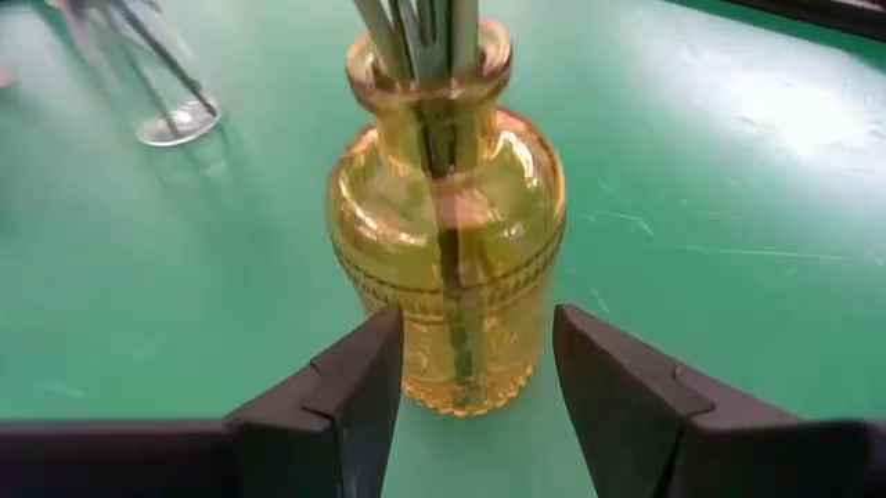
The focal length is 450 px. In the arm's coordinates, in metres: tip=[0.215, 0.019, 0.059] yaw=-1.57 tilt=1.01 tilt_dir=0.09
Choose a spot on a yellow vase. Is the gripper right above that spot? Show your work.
Yellow vase: at (447, 237)
Spot straight below the gripper: (491, 368)
Error right in the image ~ -0.007 m
Error up in the image ~ 0.014 m
Image right, in the arm's axes = (cos(yaw), sin(yaw)) = (cos(-1.57), sin(-1.57)) = (0.001, -1.000)
Image up, in the arm's axes = (-sin(yaw), cos(yaw)) = (1.000, 0.001)
Move = error right * image right + error up * image up = -0.007 * (0.001, -1.000) + 0.014 * (1.000, 0.001) = (0.014, 0.007) m
New position = tip + move = (0.215, 0.019) + (0.014, 0.007) = (0.229, 0.026) m
Distance to move = sqrt(0.014**2 + 0.007**2) = 0.016 m
Lined up (within 0.02 m)? 0.016 < 0.02, so yes
